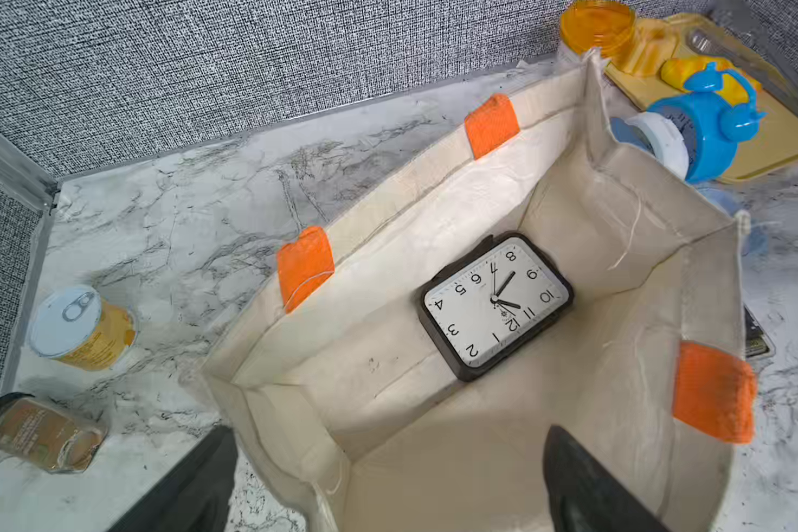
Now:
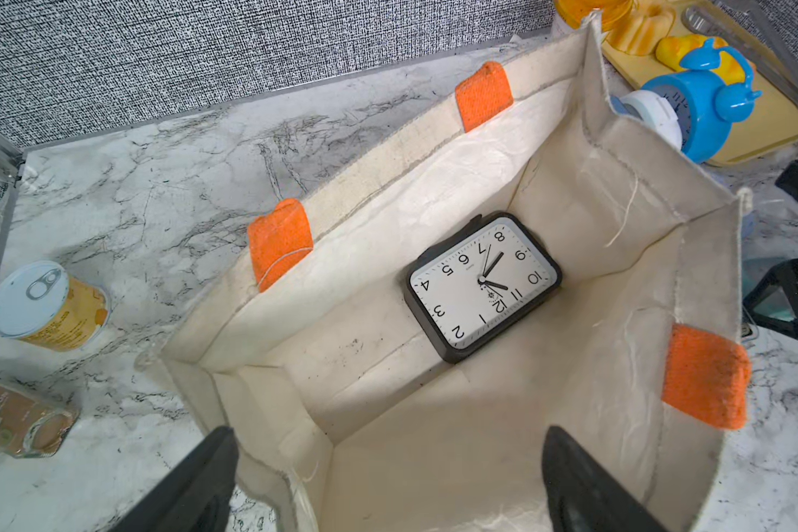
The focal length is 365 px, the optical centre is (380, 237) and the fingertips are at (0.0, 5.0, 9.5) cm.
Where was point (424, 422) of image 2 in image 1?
[441, 439]
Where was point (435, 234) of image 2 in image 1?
[447, 255]
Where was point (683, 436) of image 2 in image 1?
[694, 451]
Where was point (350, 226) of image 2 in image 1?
[368, 250]
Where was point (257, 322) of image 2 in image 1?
[283, 342]
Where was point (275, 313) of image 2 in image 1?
[298, 333]
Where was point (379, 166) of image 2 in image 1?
[394, 193]
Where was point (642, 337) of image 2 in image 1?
[651, 354]
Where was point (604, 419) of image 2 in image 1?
[617, 435]
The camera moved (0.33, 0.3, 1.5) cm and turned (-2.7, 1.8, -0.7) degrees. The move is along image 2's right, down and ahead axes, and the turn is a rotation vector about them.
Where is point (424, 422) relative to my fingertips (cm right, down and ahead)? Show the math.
Same point in image 1: (441, 439)
Lens distortion: small
With the camera's turn undone = (441, 439) rotated by (2.7, -1.8, 0.7) degrees = (426, 417)
Shift in y = 417 − 422 = -5 px, too small to triangulate
Estimated depth ≈ 31.1 cm
Right of the camera ≈ 3.7 cm
Down from the camera ≈ 14.8 cm
Offset = (right, down, depth) − fingertips = (3.7, 14.8, 31.1) − (0.0, 5.0, 9.5) = (3.7, 9.8, 21.6) cm
Between the fingers? no
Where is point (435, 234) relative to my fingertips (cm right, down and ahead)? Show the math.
Same point in image 1: (447, 255)
Lens distortion: small
With the camera's turn undone = (447, 255) rotated by (2.7, -1.8, 0.7) degrees = (435, 238)
Shift in y = 238 − 234 = 4 px, too small to triangulate
Estimated depth ≈ 27.1 cm
Right of the camera = (x − centre x) × depth ÷ focal length = (435 − 380) × 27.1 ÷ 365 = 4.1 cm
Down from the camera = (y − centre y) × depth ÷ focal length = (234 − 237) × 27.1 ÷ 365 = -0.2 cm
Offset = (right, down, depth) − fingertips = (4.1, -0.2, 27.1) − (0.0, 5.0, 9.5) = (4.1, -5.2, 17.6) cm
Between the fingers? no
